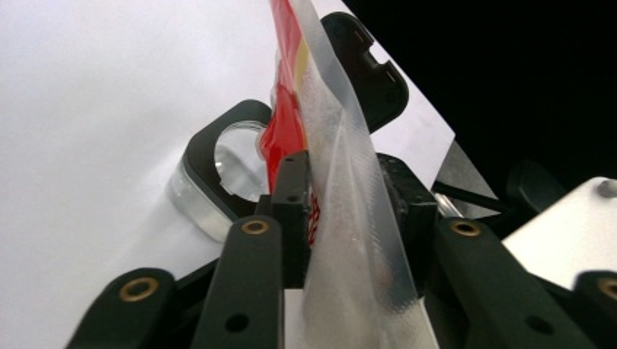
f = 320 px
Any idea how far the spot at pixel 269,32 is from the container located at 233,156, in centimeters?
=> 15.8
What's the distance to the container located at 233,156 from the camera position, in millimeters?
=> 288
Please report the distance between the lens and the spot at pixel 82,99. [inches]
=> 9.3
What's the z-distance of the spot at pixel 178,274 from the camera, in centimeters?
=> 23.7
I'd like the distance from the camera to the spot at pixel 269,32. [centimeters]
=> 35.3
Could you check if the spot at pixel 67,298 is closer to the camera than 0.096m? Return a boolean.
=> false
